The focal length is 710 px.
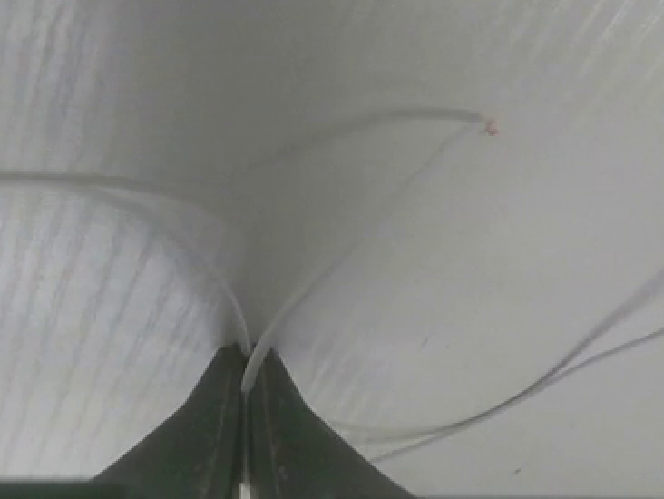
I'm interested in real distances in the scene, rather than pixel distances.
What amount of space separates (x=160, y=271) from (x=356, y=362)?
52 millimetres

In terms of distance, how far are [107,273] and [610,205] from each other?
0.342ft

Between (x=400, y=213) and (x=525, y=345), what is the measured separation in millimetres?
52

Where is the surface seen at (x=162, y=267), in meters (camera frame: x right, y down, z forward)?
(-0.034, 0.003, 0.143)

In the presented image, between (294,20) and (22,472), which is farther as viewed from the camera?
(22,472)

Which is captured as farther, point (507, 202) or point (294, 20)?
point (507, 202)

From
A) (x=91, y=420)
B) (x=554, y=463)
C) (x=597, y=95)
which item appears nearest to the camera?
(x=597, y=95)

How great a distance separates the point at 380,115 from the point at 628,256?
68 millimetres

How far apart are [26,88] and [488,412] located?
0.440 ft

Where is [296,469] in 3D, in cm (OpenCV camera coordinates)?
(-0.4, 2.6, 8.4)

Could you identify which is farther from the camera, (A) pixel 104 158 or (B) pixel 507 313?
(B) pixel 507 313

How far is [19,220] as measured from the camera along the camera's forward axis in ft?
0.43

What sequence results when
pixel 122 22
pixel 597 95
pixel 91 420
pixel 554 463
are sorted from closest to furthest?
pixel 122 22, pixel 597 95, pixel 91 420, pixel 554 463

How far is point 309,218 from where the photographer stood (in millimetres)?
142

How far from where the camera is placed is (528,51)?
13.0 centimetres

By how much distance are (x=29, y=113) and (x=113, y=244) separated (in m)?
0.03

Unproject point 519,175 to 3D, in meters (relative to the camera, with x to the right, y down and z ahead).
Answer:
(0.037, -0.015, 0.144)

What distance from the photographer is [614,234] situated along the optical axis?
0.517 ft

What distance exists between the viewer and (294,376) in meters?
0.17

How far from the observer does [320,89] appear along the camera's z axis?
127mm

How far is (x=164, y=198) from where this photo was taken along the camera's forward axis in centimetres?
13.4

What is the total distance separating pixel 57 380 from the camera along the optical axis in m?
0.16

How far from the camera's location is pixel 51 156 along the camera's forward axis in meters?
0.12
